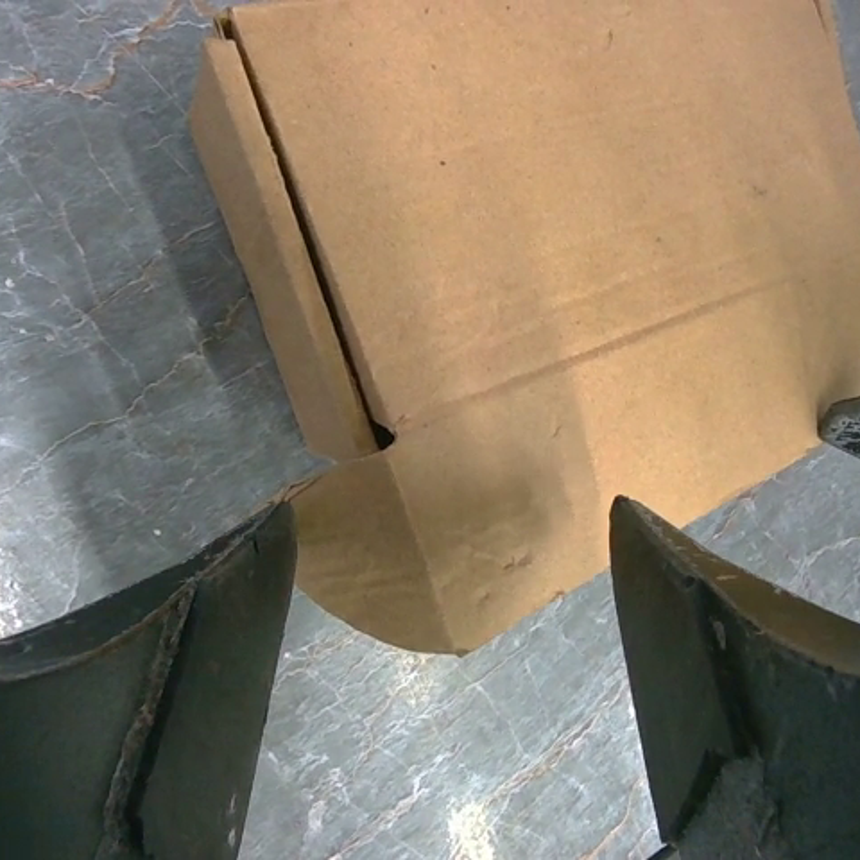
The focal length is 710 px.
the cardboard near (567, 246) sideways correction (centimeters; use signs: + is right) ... 2.7
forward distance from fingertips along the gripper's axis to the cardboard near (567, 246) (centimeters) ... 5.7
